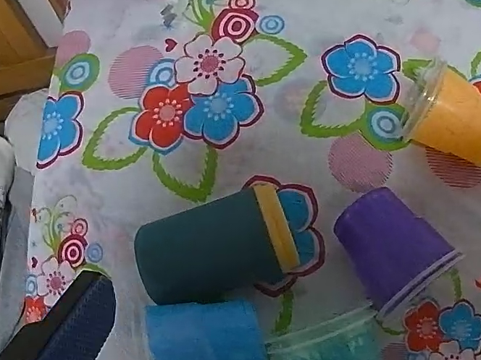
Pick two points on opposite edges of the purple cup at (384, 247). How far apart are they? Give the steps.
True span ≈ 5.7 cm
Opposite edges: (355, 271), (421, 218)
Span in the image = √((421 − 355)² + (271 − 218)²) = 85 px
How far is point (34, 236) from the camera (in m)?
0.340
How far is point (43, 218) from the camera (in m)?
0.348
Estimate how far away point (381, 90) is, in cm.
40.5
